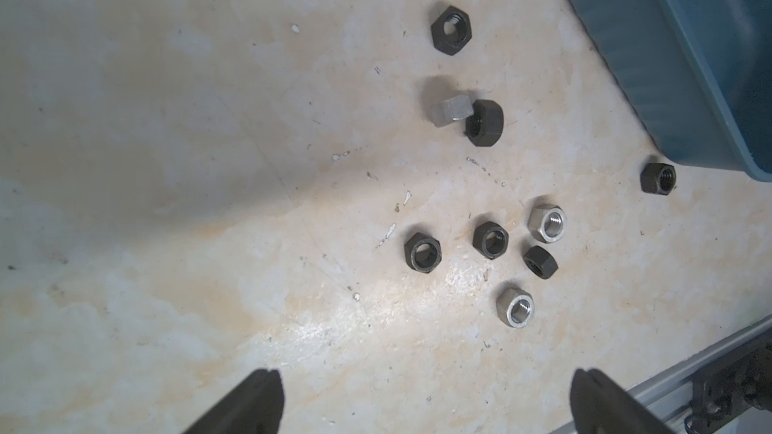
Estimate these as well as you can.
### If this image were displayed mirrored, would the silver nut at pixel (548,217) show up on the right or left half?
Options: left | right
left

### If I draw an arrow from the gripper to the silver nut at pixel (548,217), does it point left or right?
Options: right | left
right

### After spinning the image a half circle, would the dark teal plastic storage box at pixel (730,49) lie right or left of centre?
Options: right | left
left

